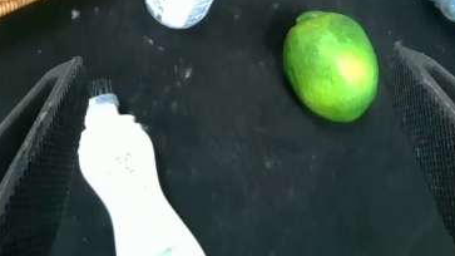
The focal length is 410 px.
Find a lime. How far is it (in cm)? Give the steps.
Position in the image: (330, 57)
Opposite edges: (330, 13), (330, 119)
Size in pixels = 119 - 13 = 106 px
Real size: about 7.6 cm
Depth = focal length * real size / size in pixels = 410 * 7.6 / 106 = 29.4 cm
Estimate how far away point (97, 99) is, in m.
0.24
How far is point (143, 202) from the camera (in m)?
0.22
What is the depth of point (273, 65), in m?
0.32
